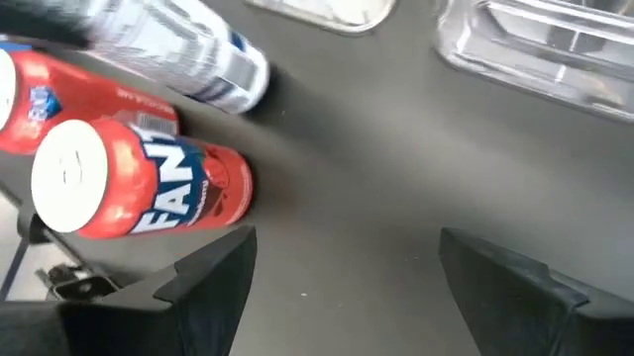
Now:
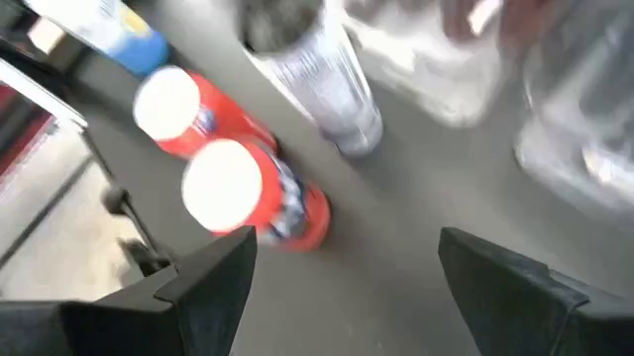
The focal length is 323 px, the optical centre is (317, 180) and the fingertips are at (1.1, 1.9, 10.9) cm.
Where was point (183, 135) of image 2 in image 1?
[12, 128]
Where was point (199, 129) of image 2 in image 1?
[39, 115]
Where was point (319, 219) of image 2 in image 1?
[238, 184]
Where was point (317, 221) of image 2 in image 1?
[235, 187]
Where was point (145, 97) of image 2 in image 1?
out of view
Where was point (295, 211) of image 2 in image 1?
[195, 184]
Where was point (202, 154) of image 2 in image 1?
[43, 144]
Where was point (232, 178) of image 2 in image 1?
[80, 165]
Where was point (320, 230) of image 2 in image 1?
[243, 197]
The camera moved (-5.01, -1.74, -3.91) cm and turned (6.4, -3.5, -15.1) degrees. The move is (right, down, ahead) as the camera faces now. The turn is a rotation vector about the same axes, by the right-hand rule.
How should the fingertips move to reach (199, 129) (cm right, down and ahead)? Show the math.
Same point in image 1: (39, 115)
Lens distortion: small
Corrected for the turn = (39, 115) rotated by (-6.4, 3.5, 15.1) degrees = (98, 91)
Shift in x = 98 - 199 = -101 px
Pixels from centre = 98 - 317 = -219 px
Depth = (focal length · move right - pixels from centre · move ahead) / shift = (323 · (-5.01) - (-219) · (-3.91)) / (-101) = (-1618.23 - 856.29) / (-101) = -2474.52 / (-101) = 24.5 cm
Right of the camera = (x - centre x) · depth / focal length = (199 - 317) · 24.5 / 323 = -9.0 cm
Down from the camera = (y - centre y) · depth / focal length = (129 - 180) · 24.5 / 323 = -3.9 cm
Offset = (right, down, depth) - fingertips = (-9.0, -3.9, 24.5) - (1.1, 1.9, 10.9) = (-10.1, -5.8, 13.6) cm
Between the fingers? no
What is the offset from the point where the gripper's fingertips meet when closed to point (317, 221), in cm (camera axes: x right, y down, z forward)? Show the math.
Same point in image 1: (235, 187)
Lens distortion: small
Corrected for the turn = (235, 187) rotated by (-6.4, 3.5, 15.1) degrees = (251, 204)
Shift in x = 251 - 317 = -66 px
Pixels from centre = 251 - 317 = -66 px
Depth = (focal length · move right - pixels from centre · move ahead) / shift = (323 · (-5.01) - (-66) · (-3.91)) / (-66) = (-1618.23 - 258.06) / (-66) = -1876.29 / (-66) = 28.4 cm
Right of the camera = (x - centre x) · depth / focal length = (317 - 317) · 28.4 / 323 = 0.0 cm
Down from the camera = (y - centre y) · depth / focal length = (221 - 180) · 28.4 / 323 = 3.6 cm
Offset = (right, down, depth) - fingertips = (0.0, 3.6, 28.4) - (1.1, 1.9, 10.9) = (-1.1, 1.7, 17.5) cm
Between the fingers? no
